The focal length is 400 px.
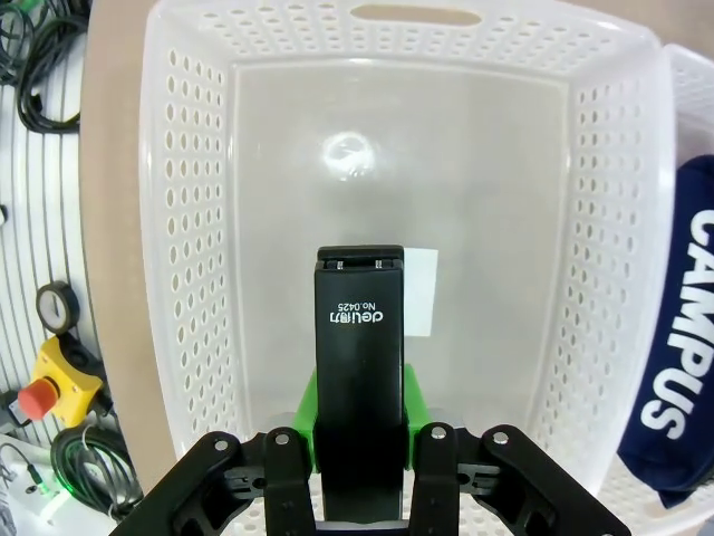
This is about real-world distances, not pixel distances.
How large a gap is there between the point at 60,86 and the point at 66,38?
0.055m

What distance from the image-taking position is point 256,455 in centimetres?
10.1

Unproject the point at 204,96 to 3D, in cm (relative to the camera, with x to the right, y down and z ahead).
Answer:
(-7.2, -8.5, 16.9)

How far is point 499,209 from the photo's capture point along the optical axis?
20.8cm

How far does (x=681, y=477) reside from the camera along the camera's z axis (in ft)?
0.567

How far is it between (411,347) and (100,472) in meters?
0.478

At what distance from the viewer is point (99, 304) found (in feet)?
0.760

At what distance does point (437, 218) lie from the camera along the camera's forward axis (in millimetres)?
210

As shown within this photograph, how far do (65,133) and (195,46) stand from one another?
30.4 cm

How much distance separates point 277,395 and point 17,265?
1.314 feet

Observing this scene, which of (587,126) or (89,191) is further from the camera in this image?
(89,191)

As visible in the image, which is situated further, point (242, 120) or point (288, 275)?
point (288, 275)

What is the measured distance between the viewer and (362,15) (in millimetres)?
145

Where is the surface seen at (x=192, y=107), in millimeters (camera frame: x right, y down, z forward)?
(-74, -76, 161)

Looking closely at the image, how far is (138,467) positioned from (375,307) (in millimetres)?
275

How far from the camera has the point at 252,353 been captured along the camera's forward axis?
0.233 metres

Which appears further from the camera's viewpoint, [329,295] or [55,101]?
[55,101]

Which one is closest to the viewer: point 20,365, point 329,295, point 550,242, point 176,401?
point 329,295

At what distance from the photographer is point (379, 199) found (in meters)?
0.209

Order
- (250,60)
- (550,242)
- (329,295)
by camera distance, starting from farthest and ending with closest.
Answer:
(550,242) → (250,60) → (329,295)

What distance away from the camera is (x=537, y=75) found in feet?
0.601

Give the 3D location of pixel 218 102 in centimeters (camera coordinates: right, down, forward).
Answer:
(-7.0, -8.7, 18.2)
